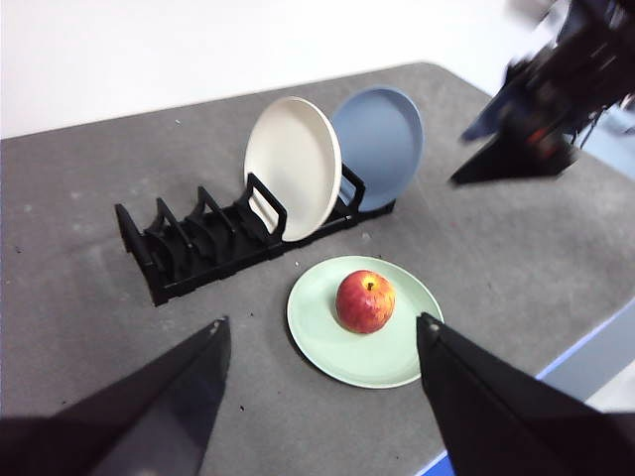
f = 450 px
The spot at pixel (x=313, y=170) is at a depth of 25 in.
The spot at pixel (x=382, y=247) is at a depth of 27 in.
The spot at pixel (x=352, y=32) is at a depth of 41 in.
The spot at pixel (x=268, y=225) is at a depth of 27 in.
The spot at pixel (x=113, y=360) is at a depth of 20 in.
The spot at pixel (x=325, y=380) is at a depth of 21 in.
